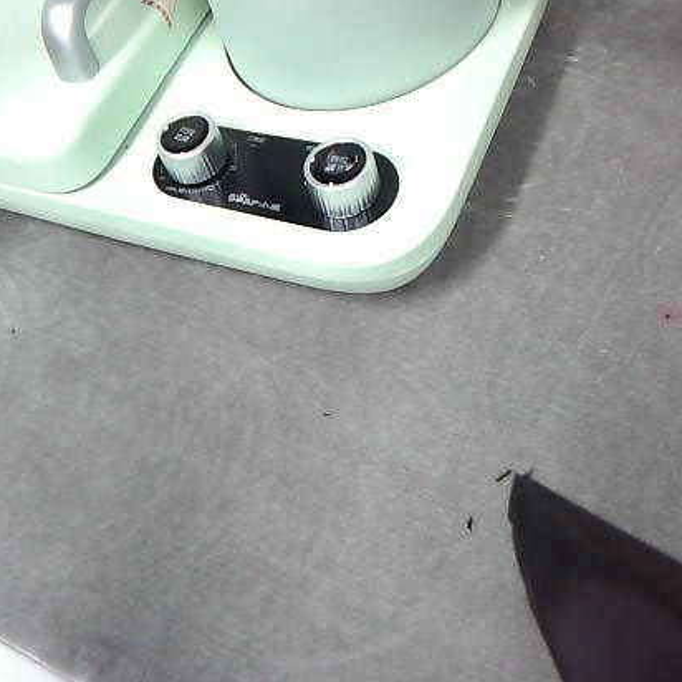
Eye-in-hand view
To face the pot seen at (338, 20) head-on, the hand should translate 2 in right and 3 in up.
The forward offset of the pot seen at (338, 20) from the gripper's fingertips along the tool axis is 10 in.
